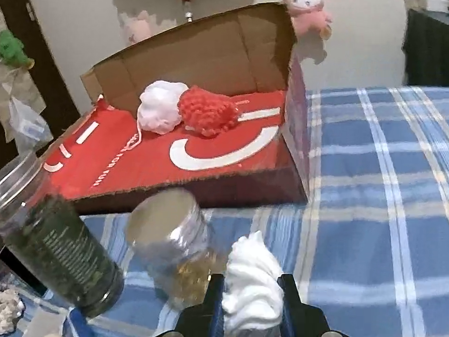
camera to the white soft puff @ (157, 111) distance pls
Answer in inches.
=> 14.7
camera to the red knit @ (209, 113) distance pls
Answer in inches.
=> 12.9
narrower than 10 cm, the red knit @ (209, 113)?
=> Yep
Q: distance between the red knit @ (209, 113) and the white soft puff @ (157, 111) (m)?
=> 0.098
